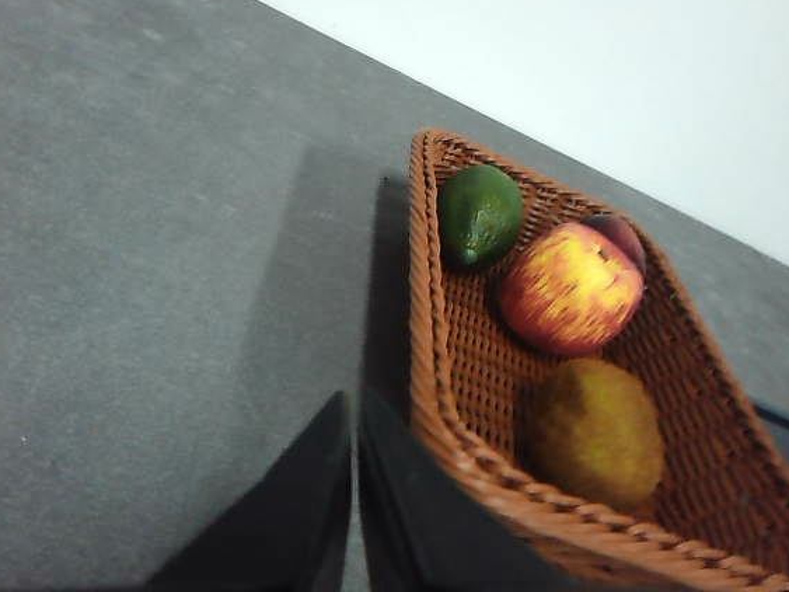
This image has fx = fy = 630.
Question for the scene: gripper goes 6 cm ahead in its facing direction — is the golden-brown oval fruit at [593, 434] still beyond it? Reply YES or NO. YES
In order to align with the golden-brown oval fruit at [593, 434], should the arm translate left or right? right
